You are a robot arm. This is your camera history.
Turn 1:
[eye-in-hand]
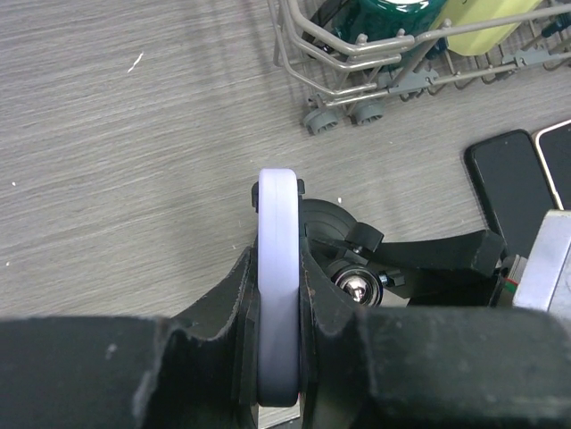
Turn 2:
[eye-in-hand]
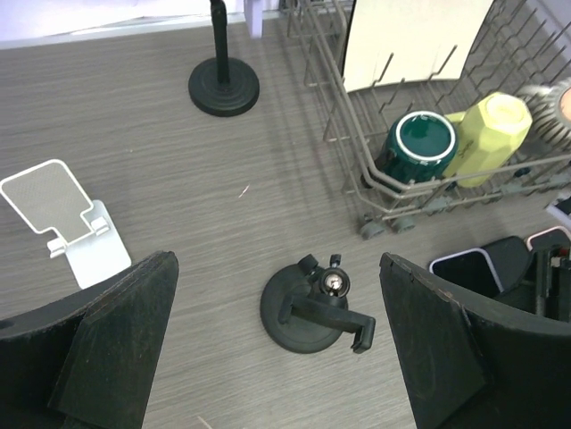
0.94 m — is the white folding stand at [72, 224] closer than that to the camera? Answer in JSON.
{"value": true}
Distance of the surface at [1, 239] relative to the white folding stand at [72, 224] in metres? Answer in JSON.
{"value_m": 0.132}
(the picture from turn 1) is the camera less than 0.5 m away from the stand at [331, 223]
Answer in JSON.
{"value": true}
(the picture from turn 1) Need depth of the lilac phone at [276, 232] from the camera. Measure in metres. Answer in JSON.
{"value_m": 0.111}
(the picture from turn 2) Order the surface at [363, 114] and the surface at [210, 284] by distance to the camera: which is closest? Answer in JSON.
{"value": "surface at [210, 284]"}
